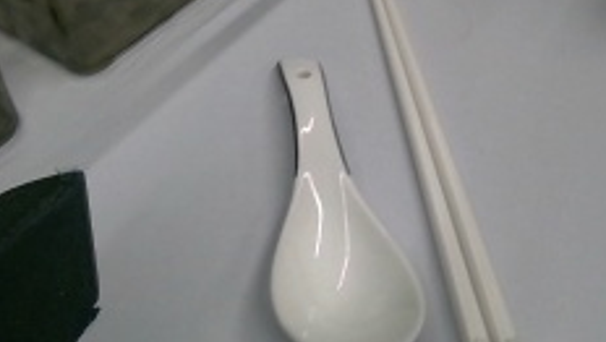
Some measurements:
How far does the camera sit from pixel [126, 3]?
Options: 13.2 in | 8.6 in
8.6 in
So how far away from us is pixel [333, 197] in this picture?
Options: 4.0 in | 7.6 in
7.6 in
Pixel [424, 100]: less than 7 in from camera?
Options: Yes | No
No
What's the camera's distance to pixel [513, 231]?
Options: 21.3 in | 12.8 in | 4.6 in | 7.7 in
7.7 in
How far is pixel [126, 3] to pixel [424, 100]?
Options: 2.3 in | 10.5 in | 4.9 in | 22.6 in
4.9 in
whether pixel [77, 131] is farther from the viewer than pixel [225, 3]
Options: Yes | No
No
Give the depth of pixel [207, 27] relative to the camera.
Options: 15.7 in | 39.5 in | 9.9 in | 24.9 in
9.9 in
